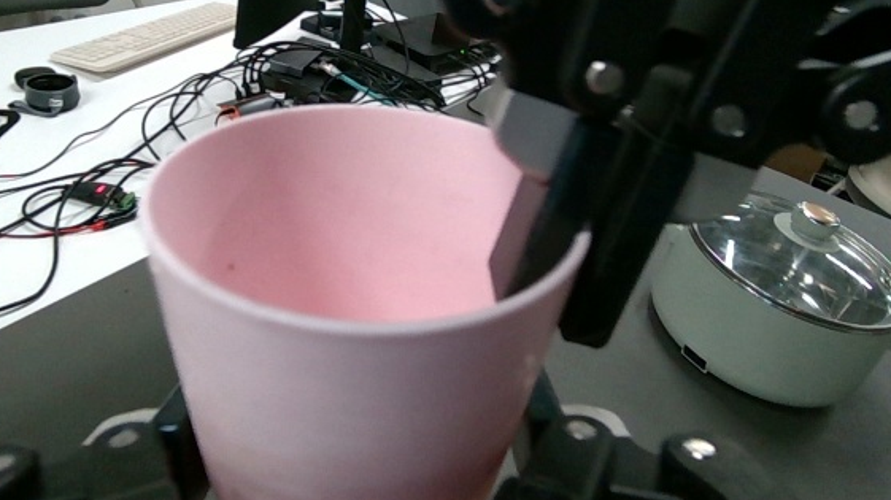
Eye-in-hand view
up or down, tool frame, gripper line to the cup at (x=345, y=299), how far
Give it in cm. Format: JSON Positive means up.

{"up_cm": 2.9}

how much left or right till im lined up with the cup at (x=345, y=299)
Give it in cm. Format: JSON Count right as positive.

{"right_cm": -0.6}

